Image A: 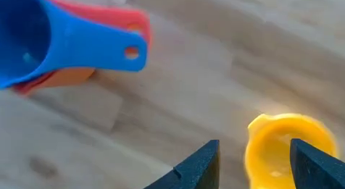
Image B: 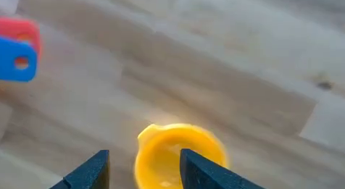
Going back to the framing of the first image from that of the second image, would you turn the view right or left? left
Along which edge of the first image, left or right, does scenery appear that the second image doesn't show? left
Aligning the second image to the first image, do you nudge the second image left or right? right
